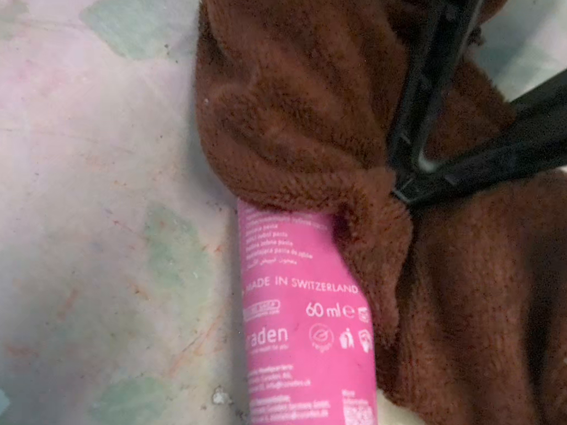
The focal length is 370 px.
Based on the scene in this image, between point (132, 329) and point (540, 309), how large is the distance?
106 millimetres

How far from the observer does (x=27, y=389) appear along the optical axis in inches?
3.97

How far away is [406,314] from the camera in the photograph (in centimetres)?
9.0

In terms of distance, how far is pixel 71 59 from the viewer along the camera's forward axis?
0.452 ft

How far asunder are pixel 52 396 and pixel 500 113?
13.6cm

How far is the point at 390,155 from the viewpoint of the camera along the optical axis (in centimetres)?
9.6

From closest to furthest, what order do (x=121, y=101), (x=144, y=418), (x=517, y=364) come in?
(x=517, y=364) → (x=144, y=418) → (x=121, y=101)

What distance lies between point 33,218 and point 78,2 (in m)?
0.073

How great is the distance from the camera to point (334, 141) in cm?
9.5

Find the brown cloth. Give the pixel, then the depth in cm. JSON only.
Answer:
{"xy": [490, 316], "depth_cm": 7.9}

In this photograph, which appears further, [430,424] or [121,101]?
[121,101]

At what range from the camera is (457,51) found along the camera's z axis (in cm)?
7.9

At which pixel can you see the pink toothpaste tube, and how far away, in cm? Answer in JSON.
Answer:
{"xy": [309, 350], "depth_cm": 7.8}

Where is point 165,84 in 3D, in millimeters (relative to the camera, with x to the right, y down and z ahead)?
(-37, -38, 134)

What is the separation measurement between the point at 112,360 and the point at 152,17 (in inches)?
4.22

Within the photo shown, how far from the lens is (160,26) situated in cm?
14.2

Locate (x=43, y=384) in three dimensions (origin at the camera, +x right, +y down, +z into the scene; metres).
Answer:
(-0.064, 0.044, 0.101)

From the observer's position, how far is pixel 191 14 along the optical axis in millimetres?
144

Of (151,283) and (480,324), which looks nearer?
(480,324)
